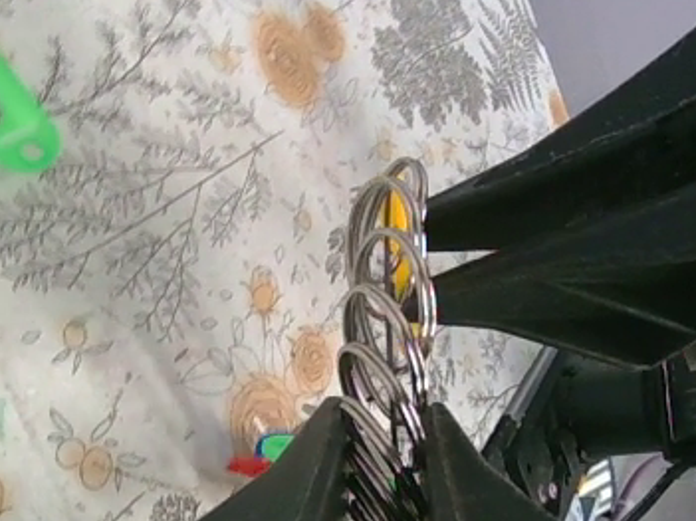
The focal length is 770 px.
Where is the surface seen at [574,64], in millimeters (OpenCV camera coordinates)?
(213, -183, 724)

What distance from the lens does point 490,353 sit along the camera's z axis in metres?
0.467

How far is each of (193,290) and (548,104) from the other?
0.449m

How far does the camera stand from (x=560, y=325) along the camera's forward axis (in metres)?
0.208

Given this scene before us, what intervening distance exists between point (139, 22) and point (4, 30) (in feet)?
0.190

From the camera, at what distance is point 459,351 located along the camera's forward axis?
1.427 feet

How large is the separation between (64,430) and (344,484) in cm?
14.3

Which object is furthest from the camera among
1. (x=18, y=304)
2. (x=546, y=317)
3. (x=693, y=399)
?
(x=693, y=399)

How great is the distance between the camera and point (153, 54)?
302 millimetres

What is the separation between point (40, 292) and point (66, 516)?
0.222ft

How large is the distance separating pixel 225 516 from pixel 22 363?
0.162 m

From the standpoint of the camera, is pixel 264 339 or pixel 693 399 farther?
pixel 693 399

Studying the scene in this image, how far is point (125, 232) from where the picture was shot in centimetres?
27.2

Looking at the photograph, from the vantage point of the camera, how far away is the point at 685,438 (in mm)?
441

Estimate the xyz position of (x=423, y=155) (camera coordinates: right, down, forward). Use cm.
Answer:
(4.5, -6.1, 45.5)

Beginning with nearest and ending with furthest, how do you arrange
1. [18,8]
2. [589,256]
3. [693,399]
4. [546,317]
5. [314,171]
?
1. [589,256]
2. [546,317]
3. [18,8]
4. [314,171]
5. [693,399]

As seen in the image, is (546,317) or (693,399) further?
(693,399)

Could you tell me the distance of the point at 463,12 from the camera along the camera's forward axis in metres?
0.546

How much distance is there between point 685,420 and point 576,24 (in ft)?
1.355

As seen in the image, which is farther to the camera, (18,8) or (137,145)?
(137,145)

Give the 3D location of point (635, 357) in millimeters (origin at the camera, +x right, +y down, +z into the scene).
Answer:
(81, 27, 210)

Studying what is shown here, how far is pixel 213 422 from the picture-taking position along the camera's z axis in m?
0.282

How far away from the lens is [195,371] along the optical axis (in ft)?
0.921
